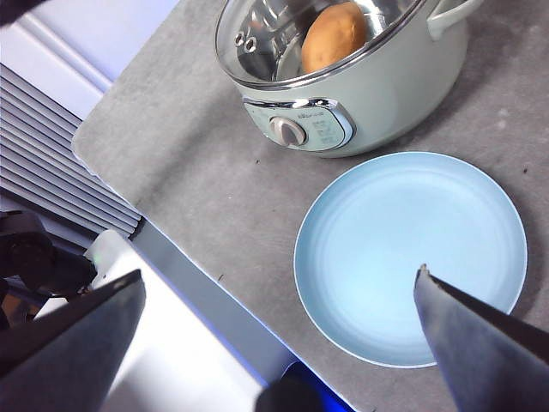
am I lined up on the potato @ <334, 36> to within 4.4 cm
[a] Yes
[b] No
[b]
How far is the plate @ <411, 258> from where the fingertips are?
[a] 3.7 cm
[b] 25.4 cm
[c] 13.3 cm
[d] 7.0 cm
[b]
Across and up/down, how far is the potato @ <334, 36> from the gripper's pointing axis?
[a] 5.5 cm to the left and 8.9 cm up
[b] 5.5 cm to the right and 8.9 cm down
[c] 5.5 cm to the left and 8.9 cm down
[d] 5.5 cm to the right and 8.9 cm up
[d]
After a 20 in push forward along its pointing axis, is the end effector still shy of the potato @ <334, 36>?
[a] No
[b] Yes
[a]
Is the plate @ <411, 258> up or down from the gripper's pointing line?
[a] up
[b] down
[b]
